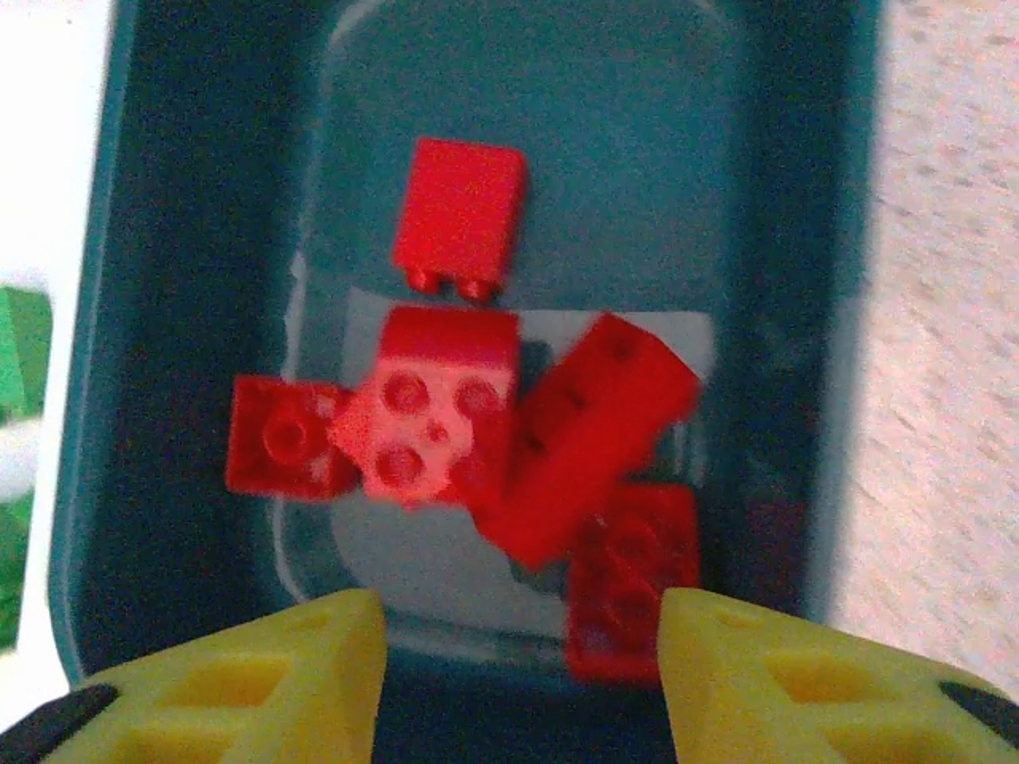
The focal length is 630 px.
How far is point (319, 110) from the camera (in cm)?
19.7
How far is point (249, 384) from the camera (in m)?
0.177
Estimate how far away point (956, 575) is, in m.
0.166
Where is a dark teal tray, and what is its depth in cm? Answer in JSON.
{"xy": [94, 319], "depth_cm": 14.1}
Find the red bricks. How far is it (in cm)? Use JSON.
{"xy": [462, 430], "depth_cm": 13.7}
